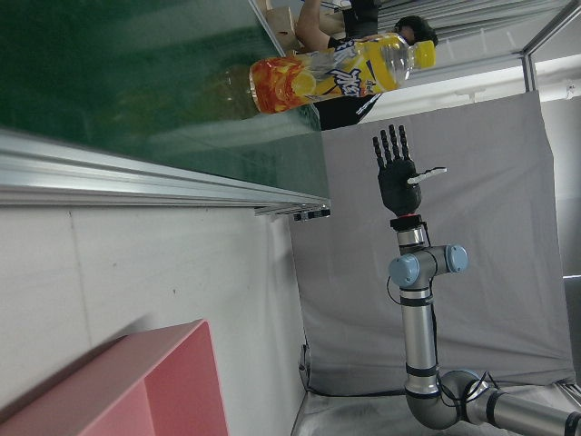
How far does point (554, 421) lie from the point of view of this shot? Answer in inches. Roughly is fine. Roughly 38 in.
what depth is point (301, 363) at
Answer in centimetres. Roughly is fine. Point (301, 363) sits about 150 cm away.
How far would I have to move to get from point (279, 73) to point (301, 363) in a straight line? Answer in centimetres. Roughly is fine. Straight line: 120 cm.
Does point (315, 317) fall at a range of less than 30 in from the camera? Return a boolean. False
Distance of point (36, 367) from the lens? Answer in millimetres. The depth is 392 mm.
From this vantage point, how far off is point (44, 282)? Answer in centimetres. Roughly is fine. 42 cm, roughly.
